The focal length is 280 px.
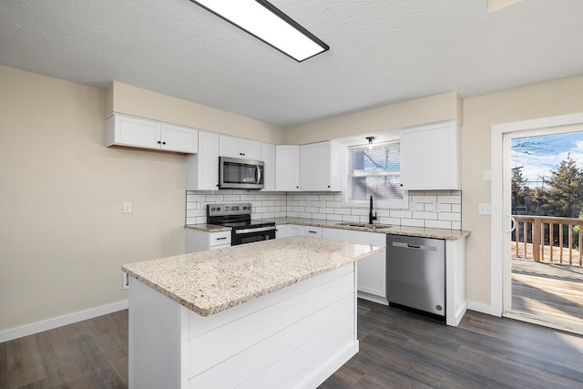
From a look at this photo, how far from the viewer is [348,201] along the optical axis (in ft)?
14.1

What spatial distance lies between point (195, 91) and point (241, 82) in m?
0.60

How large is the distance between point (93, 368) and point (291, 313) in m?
1.65

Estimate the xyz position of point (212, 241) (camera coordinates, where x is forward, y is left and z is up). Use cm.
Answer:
(325, 91, -55)

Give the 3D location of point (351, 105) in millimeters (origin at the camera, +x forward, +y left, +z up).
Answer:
(3488, -740, 1107)

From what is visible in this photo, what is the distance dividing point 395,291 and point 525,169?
1.87 meters

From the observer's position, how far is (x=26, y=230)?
2586 mm

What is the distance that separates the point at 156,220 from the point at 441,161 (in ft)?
11.1

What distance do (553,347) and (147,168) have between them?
4.34m

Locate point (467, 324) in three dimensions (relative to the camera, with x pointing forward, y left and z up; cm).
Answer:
(279, -175, -129)

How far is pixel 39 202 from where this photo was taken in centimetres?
265

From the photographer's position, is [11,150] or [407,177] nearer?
[11,150]

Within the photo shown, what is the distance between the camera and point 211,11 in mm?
1564

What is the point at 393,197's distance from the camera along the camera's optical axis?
153 inches

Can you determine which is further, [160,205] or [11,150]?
[160,205]

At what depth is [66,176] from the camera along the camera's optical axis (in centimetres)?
279

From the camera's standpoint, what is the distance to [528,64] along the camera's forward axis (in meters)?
2.37

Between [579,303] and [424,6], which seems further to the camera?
[579,303]

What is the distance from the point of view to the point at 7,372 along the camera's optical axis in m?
2.05

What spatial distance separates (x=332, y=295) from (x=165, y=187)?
2.52 meters

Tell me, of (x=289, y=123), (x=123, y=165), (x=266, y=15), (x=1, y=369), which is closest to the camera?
(x=266, y=15)

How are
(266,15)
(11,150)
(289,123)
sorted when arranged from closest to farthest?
(266,15) < (11,150) < (289,123)

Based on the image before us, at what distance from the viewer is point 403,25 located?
1.86m
